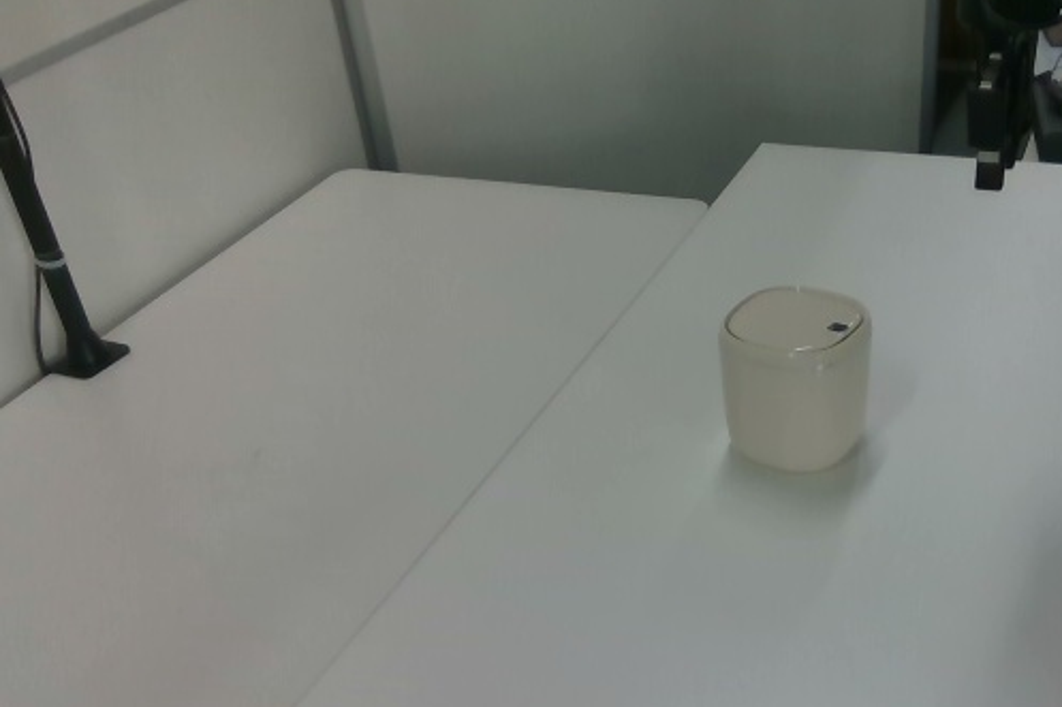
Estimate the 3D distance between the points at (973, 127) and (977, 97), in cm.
2.7
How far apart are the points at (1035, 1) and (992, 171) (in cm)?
13.0
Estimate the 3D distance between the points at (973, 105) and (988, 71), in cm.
2.6
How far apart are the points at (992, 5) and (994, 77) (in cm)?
4.9
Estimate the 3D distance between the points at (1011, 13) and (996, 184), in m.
0.133
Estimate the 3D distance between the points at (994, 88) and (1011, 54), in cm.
3.6
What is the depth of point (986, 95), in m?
0.936
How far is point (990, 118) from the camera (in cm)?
95.0
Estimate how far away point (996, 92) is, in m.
0.931
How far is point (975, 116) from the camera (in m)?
0.954
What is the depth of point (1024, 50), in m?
0.979
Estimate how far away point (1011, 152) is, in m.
1.046
